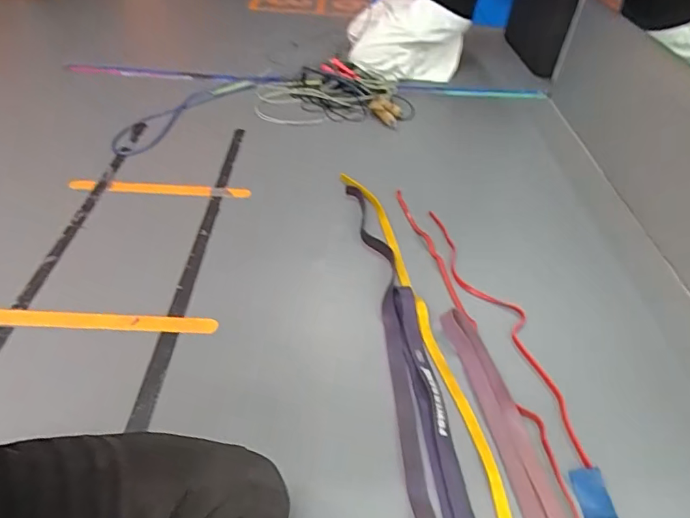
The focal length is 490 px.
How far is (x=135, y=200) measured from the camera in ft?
4.392

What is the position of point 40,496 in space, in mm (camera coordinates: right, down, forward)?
(-296, 231, 473)

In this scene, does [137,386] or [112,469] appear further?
[137,386]

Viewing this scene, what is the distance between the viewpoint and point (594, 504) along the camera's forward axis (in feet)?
2.570

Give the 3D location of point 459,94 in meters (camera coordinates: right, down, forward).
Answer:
(0.461, -0.664, 1.960)

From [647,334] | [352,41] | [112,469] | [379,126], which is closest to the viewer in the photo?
[112,469]

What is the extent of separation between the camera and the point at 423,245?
127.6 cm

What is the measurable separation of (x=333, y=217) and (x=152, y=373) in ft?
2.120

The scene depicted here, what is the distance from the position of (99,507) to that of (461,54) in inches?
81.33

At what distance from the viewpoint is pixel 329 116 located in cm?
178.9

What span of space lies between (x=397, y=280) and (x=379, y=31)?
1.161m

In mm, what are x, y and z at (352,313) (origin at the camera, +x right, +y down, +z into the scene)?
(19, 129, 1160)

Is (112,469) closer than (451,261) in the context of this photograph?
Yes

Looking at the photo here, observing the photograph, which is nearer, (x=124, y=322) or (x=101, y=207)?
(x=124, y=322)

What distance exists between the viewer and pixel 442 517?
78.5 cm

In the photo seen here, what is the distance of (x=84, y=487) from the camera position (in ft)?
1.624

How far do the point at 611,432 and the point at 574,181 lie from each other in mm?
737

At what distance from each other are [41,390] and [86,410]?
0.096 m

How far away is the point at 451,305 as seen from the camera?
1104 millimetres

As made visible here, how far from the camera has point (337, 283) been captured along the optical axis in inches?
48.83

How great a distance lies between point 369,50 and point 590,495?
1.676m

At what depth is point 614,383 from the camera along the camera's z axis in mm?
1299

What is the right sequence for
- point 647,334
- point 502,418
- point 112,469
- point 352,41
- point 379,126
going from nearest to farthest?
1. point 112,469
2. point 502,418
3. point 647,334
4. point 379,126
5. point 352,41
